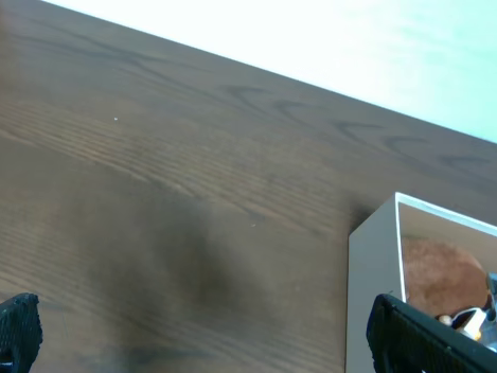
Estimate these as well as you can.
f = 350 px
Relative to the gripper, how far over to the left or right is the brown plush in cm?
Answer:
right by 25 centimeters
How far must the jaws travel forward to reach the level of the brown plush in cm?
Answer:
approx. 21 centimeters
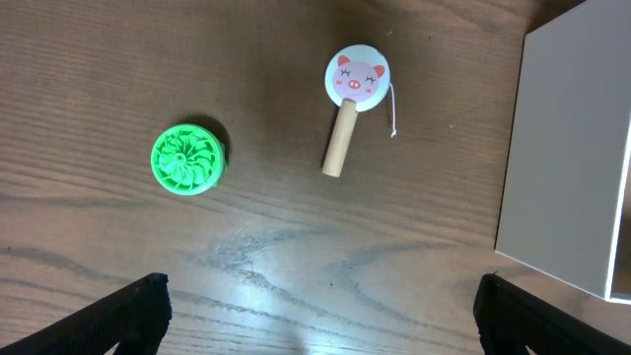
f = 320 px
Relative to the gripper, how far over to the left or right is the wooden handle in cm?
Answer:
right by 2 centimeters
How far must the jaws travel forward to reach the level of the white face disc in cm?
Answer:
approx. 18 centimeters
